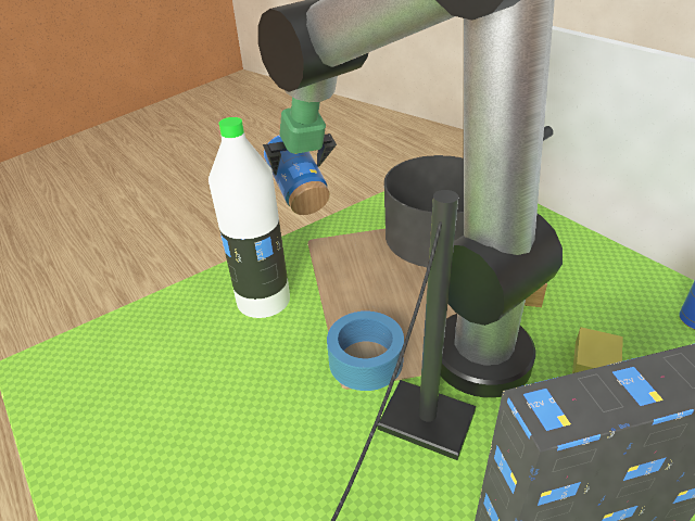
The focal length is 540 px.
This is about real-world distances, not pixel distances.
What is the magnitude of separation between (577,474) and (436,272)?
21.4 cm

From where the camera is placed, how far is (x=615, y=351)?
0.73 metres

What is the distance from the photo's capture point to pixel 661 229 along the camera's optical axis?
101.7cm

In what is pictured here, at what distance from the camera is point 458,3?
0.47 metres

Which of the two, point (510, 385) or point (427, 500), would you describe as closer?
point (427, 500)

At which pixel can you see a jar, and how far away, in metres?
(300, 181), 0.885 metres

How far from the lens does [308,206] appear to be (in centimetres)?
91.7

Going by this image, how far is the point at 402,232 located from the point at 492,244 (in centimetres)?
32.7

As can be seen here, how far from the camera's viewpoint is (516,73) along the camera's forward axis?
49.3cm

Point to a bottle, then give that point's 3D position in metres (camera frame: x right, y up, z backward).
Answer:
[249, 224], at (-0.136, 0.050, -0.743)

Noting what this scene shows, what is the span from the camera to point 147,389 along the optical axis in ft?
2.46

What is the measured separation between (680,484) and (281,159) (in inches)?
27.89

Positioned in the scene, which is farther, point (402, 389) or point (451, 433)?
point (402, 389)

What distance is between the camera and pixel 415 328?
817 mm

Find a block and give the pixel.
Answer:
(596,350)

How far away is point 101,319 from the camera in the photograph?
86.5 centimetres

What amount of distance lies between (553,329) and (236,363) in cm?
47.5

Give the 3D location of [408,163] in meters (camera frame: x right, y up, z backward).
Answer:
(0.115, 0.181, -1.001)

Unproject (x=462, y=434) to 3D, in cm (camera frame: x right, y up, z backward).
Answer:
(14.0, -21.3, -65.6)

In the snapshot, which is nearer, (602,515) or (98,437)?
(602,515)
